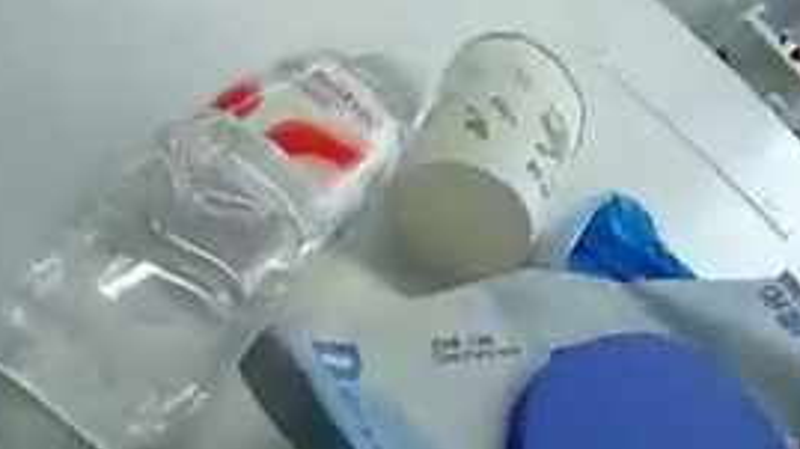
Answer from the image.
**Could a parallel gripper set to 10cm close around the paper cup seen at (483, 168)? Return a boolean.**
true

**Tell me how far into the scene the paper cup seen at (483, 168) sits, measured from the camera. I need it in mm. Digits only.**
199

